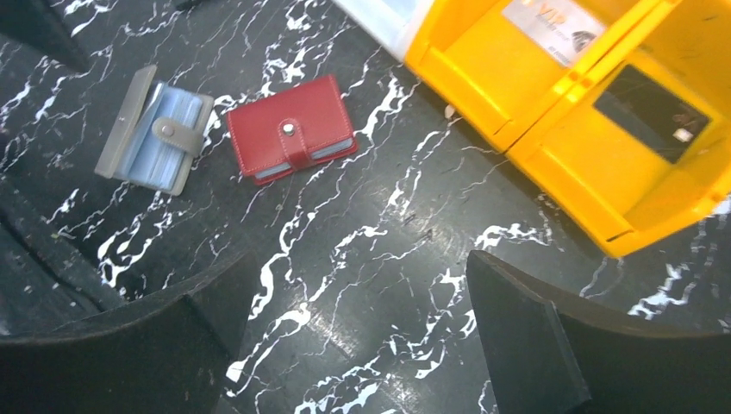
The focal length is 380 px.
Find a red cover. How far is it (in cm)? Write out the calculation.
Position in the image: (305, 107)
Opposite edges: (235, 150), (346, 112)
Size in the image = sqrt((346 - 235)^2 + (150 - 112)^2) = 117 px
Physical size: about 10.3 cm
Distance = focal length * physical size / size in the image = 380 * 10.3 / 117 = 33.5 cm
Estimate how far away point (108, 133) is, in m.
0.38
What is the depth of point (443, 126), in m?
0.35
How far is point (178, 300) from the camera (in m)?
0.09
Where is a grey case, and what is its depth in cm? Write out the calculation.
Position in the image: (186, 138)
Opposite edges: (117, 116), (200, 150)
Size in the image = sqrt((200 - 117)^2 + (150 - 116)^2) = 90 px
Physical size: about 8.1 cm
Distance = focal length * physical size / size in the image = 380 * 8.1 / 90 = 34.2 cm
